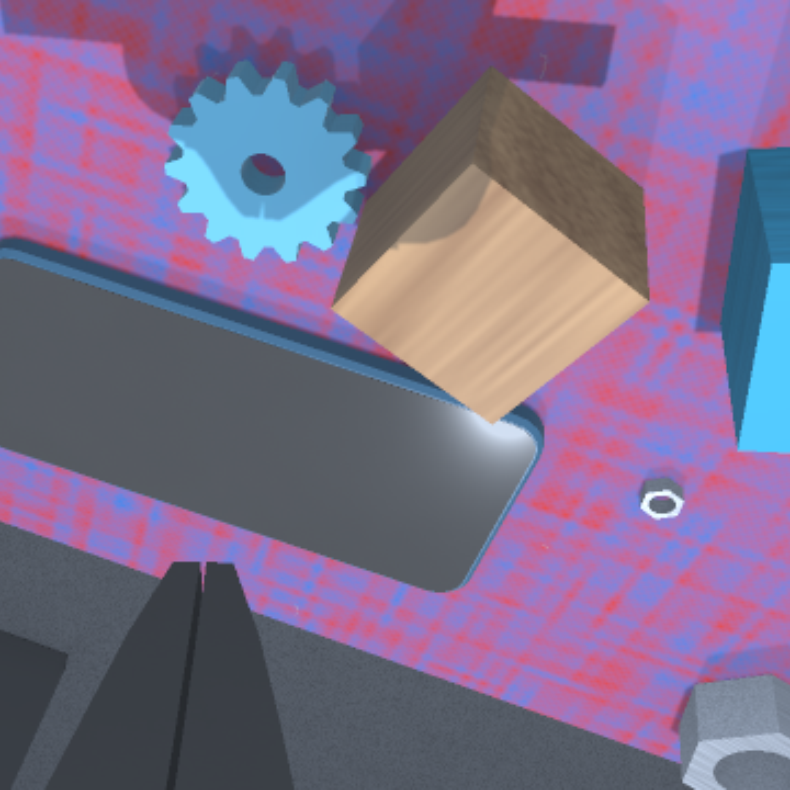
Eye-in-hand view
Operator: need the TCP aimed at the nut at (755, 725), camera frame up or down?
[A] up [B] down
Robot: B
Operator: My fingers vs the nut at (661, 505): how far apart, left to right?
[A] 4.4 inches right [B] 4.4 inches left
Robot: A
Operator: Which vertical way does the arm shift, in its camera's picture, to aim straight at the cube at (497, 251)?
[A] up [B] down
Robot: A
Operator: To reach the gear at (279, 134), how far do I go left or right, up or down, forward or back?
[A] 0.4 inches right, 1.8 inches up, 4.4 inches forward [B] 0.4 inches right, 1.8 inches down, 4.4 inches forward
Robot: A
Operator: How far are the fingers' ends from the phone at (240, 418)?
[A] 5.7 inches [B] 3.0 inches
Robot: A
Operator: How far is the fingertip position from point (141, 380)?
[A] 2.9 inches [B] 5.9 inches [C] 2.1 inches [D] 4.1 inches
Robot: B
